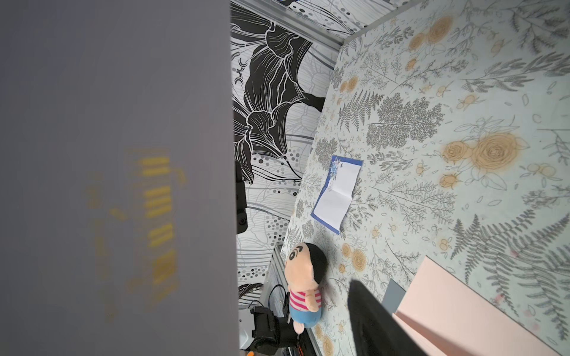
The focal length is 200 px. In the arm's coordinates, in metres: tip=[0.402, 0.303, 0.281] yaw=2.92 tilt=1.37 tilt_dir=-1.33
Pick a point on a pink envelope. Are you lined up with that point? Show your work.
Pink envelope: at (462, 327)
Spot straight below the gripper: (543, 312)
Error right in the picture ≈ -0.075 m
Error up in the picture ≈ -0.011 m
Picture right, in the arm's axes = (cos(yaw), sin(yaw)) = (cos(2.92), sin(2.92)) = (-0.976, 0.220)
Picture up, in the arm's axes = (-sin(yaw), cos(yaw)) = (-0.220, -0.976)
Move = error right · picture right + error up · picture up = -0.075 · (-0.976, 0.220) + (-0.011) · (-0.220, -0.976) = (0.076, -0.006) m
Target = tip + move = (0.402, 0.303) + (0.076, -0.006) = (0.478, 0.297) m
Length of the move = √(0.076² + (-0.006)²) = 0.076 m
Lined up (within 0.02 m)? 0.076 ≥ 0.02, so no
